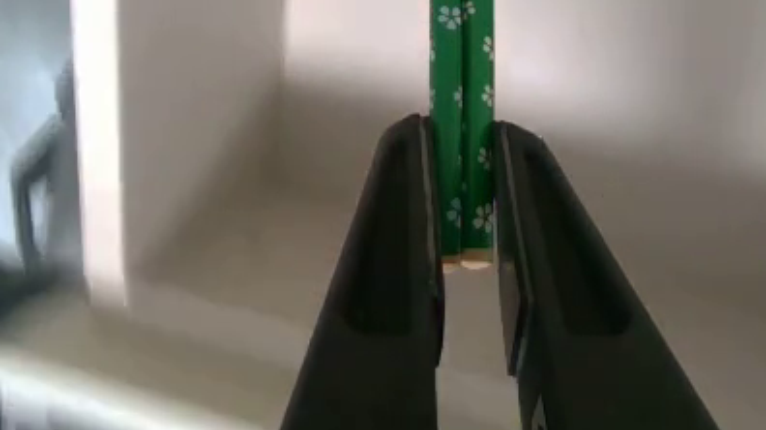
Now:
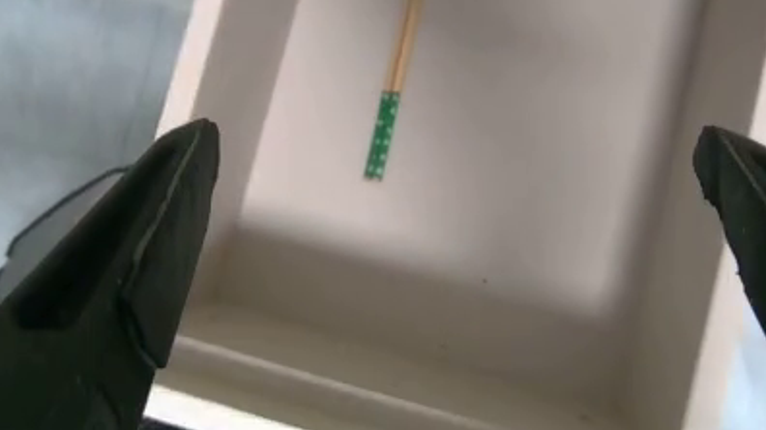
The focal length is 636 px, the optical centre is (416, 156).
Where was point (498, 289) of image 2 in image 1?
[681, 150]
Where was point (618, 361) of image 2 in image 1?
out of view
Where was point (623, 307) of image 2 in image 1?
out of view
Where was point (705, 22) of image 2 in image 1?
out of view
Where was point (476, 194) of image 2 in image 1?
[648, 2]
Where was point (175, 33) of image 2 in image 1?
out of view
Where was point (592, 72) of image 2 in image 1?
out of view
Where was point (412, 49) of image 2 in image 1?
out of view
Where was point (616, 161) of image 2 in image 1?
out of view
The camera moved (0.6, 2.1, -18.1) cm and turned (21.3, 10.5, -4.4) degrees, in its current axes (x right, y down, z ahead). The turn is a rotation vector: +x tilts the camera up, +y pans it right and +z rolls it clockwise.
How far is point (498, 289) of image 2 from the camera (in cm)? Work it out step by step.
In image 1: (681, 150)
Lens distortion: small
With the camera's turn undone = (681, 150) rotated by (-21.3, -10.5, 4.4) degrees = (556, 407)
Shift in y = 407 − 289 = 118 px
Pixels from centre = 407 − 156 = 251 px
Depth = (focal length × move down − pixels from centre × move ahead) ÷ shift = (636 × 2.1 − 251 × (-18.1)) ÷ 118 = (1335.6 − (-4543.1)) ÷ 118 = 5878.7 ÷ 118 = 49.8 cm
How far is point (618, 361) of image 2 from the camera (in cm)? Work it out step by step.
In image 1: out of view, so can't triangulate
Depth by eye ≈ 47.7 cm
